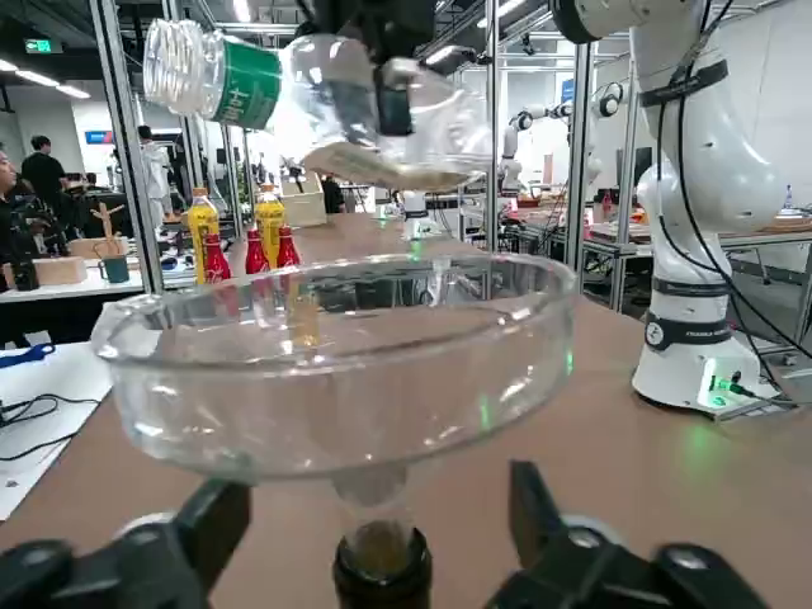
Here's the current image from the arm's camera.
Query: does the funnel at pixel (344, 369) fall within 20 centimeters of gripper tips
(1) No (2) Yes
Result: 2
